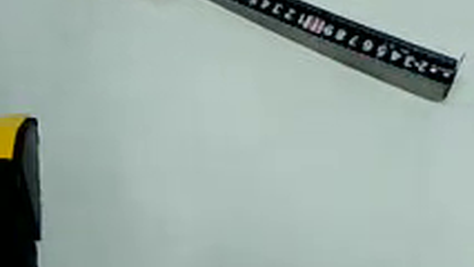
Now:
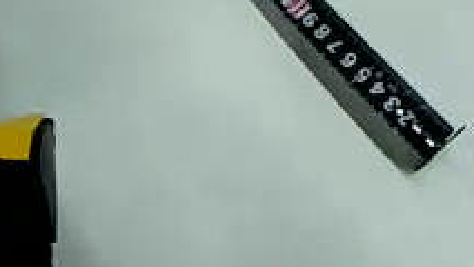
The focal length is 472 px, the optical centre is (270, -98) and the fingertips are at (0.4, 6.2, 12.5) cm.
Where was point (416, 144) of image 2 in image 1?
[439, 79]
